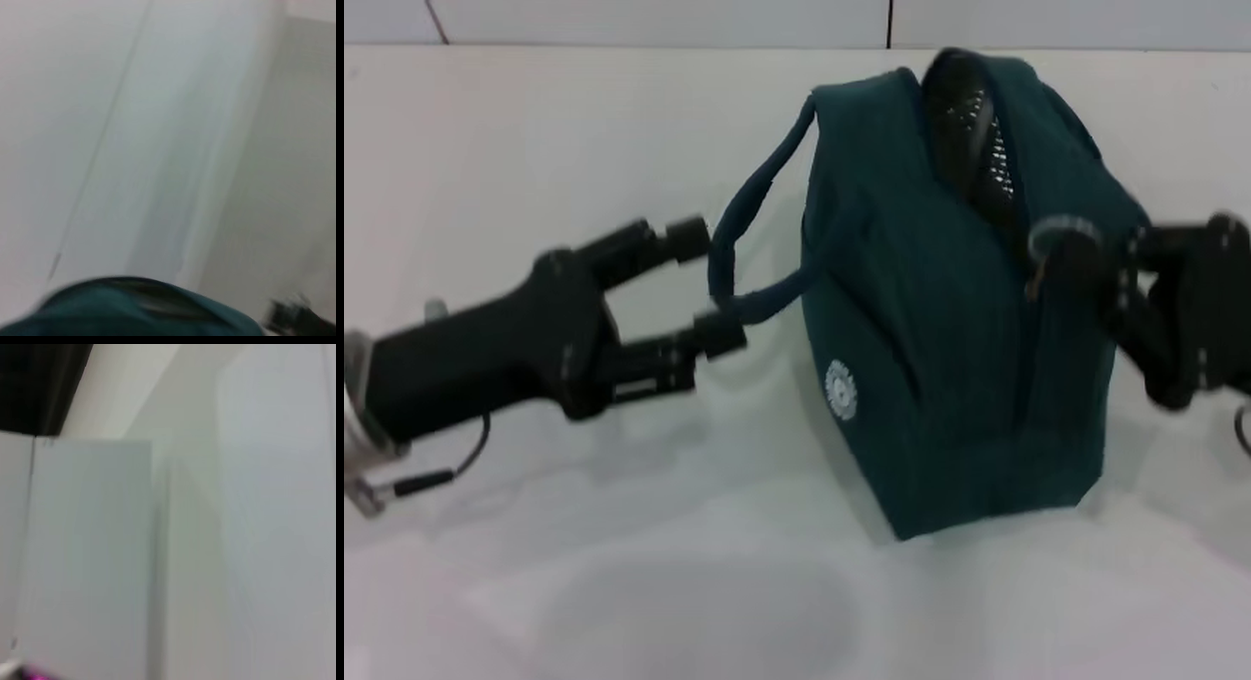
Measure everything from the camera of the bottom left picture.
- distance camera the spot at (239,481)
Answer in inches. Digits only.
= 40.2
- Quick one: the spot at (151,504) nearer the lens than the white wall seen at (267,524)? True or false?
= False.
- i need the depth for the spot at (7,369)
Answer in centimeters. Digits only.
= 409.5
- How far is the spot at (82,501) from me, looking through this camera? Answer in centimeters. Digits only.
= 149.0
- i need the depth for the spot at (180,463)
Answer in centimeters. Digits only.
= 133.4
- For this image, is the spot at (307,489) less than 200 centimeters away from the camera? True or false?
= True.
